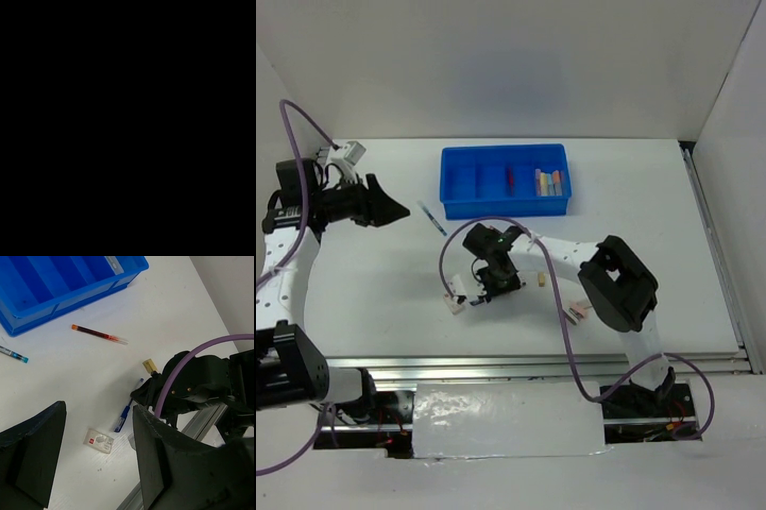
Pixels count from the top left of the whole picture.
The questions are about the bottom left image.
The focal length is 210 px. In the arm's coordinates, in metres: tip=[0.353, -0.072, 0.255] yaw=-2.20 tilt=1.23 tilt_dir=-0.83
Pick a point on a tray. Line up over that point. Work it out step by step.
Tray: pixel (59, 288)
Going straight down, the gripper lands at: (31, 429)
Error right in the image ≈ 0.021 m
Error up in the image ≈ 0.292 m
Image right, in the arm's axes = (cos(yaw), sin(yaw)) = (cos(-2.20), sin(-2.20)) = (-0.589, -0.808)
Image up, in the arm's axes = (-sin(yaw), cos(yaw)) = (0.808, -0.589)
Move = error right · image right + error up · image up = 0.021 · (-0.589, -0.808) + 0.292 · (0.808, -0.589) = (0.224, -0.189) m
Target = tip + move = (0.353, -0.072) + (0.224, -0.189) = (0.577, -0.261) m
Length of the move = √(0.224² + (-0.189)²) = 0.293 m
Lined up before the move (within 0.02 m)? 0.293 ≥ 0.02, so no
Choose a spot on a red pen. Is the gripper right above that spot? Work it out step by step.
Red pen: pixel (98, 334)
Going straight down, the gripper lands at: (31, 429)
Error right in the image ≈ 0.119 m
Error up in the image ≈ 0.212 m
Image right, in the arm's axes = (cos(yaw), sin(yaw)) = (cos(-2.20), sin(-2.20)) = (-0.589, -0.808)
Image up, in the arm's axes = (-sin(yaw), cos(yaw)) = (0.808, -0.589)
Move = error right · image right + error up · image up = 0.119 · (-0.589, -0.808) + 0.212 · (0.808, -0.589) = (0.101, -0.221) m
Target = tip + move = (0.353, -0.072) + (0.101, -0.221) = (0.454, -0.293) m
Length of the move = √(0.101² + (-0.221)²) = 0.243 m
Lined up (within 0.02 m)? 0.243 ≥ 0.02, so no
